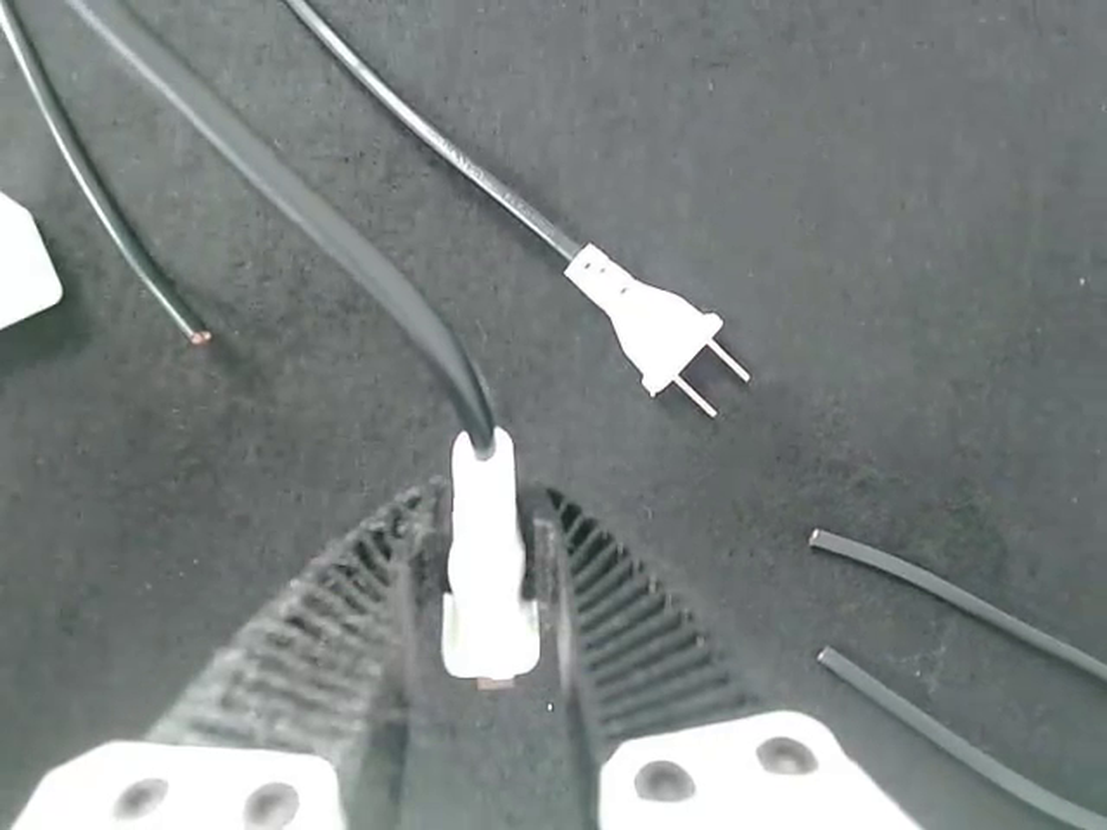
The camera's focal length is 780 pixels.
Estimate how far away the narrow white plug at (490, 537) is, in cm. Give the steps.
True size ≈ 3.3 cm
Opposite edges: (490, 457), (490, 678)
Apparent size = 678 - 457 = 221 px
Distance = focal length · true size / apparent size = 780 · 3.3 / 221 = 11.6 cm
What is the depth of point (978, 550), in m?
0.193
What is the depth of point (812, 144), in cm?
20.6
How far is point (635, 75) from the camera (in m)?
0.209
